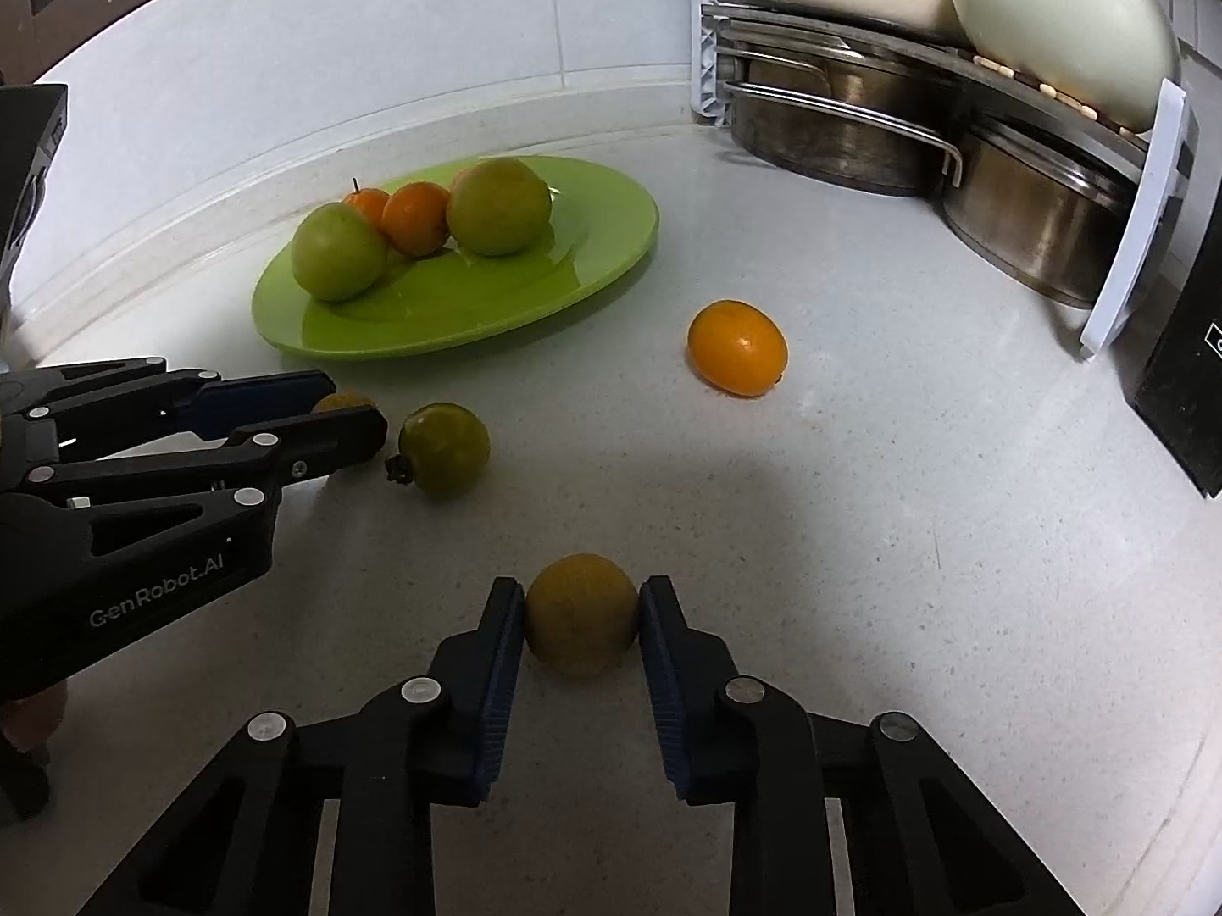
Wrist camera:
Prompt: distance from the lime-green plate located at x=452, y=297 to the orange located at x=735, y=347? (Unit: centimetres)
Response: Roughly 13.2 centimetres.

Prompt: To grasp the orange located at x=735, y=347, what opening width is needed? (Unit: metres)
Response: Roughly 0.035 metres.

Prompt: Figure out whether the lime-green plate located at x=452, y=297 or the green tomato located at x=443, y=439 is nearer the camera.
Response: The green tomato.

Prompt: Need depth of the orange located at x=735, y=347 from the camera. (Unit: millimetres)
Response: Roughly 163 millimetres.

